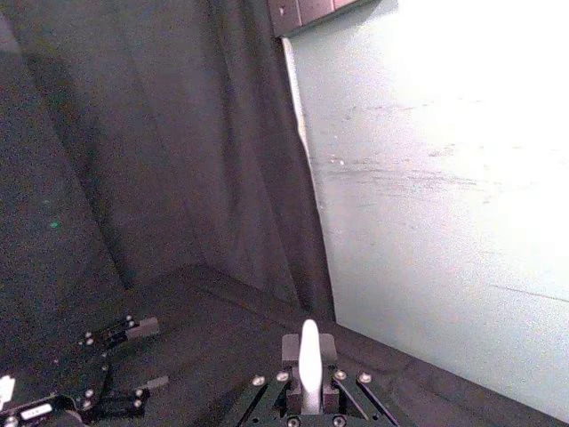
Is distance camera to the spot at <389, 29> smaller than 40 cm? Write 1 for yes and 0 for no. 0
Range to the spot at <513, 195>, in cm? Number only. 56.4
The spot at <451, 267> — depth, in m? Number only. 0.686
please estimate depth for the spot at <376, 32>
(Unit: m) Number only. 0.642
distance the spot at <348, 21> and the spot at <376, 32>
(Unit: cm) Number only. 7.0
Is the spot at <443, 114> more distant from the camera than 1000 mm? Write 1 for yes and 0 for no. 0
